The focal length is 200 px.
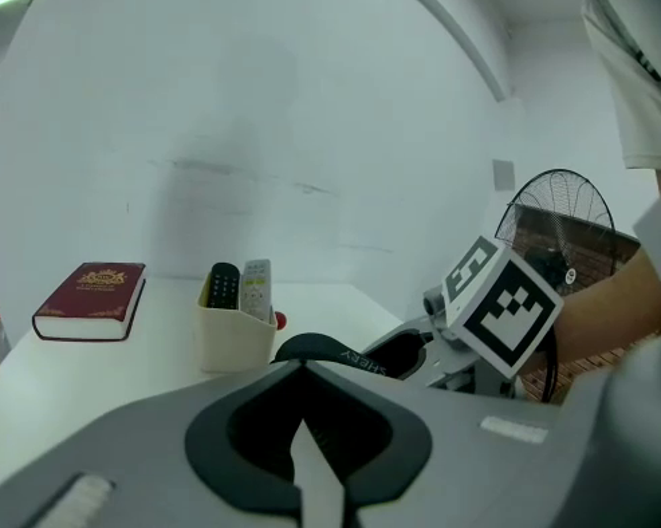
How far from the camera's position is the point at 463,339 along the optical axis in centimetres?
11.2

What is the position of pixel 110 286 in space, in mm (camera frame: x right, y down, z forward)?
(-381, 38, 230)

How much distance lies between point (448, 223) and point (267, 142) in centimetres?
92.6

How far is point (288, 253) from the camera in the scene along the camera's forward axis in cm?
56.5

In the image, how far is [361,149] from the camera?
0.587 metres

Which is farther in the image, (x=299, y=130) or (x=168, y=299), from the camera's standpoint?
(x=299, y=130)

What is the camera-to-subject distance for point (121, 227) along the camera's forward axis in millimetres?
312

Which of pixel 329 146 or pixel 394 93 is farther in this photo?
pixel 394 93

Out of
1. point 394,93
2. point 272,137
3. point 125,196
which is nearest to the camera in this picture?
point 125,196

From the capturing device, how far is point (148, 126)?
0.283 m

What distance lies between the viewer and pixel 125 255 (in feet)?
1.087

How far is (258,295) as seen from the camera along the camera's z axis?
288 mm

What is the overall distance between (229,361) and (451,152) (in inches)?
44.98

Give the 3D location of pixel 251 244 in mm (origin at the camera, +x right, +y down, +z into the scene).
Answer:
(-206, -52, 500)

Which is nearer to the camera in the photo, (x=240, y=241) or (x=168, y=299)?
(x=168, y=299)

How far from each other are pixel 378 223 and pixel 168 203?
25.22 inches

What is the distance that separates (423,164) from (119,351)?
3.361 ft

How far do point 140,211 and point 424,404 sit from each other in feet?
1.834

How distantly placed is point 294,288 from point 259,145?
391 millimetres

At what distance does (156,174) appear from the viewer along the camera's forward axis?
32.8 centimetres

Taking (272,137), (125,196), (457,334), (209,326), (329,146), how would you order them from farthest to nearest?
(329,146), (272,137), (125,196), (209,326), (457,334)

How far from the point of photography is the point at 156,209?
1.149 feet

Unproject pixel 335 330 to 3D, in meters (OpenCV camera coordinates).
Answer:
(0.013, 0.140, 0.418)
